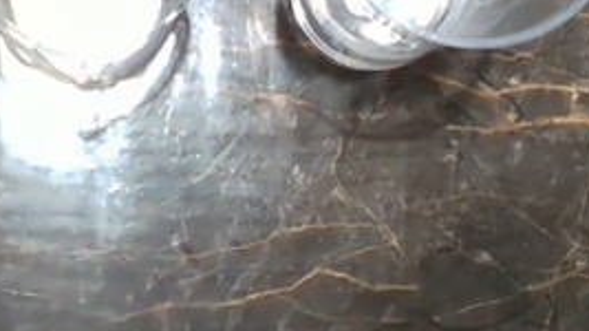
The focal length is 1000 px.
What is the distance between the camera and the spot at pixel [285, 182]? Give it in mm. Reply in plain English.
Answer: About 433 mm from the camera.
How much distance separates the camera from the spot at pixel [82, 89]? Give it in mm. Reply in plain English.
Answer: 417 mm.
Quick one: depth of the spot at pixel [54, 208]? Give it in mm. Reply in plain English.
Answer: The spot at pixel [54, 208] sits about 414 mm away.
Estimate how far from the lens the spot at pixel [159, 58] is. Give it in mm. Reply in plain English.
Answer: I'd say 424 mm.
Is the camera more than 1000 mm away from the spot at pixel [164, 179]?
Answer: no
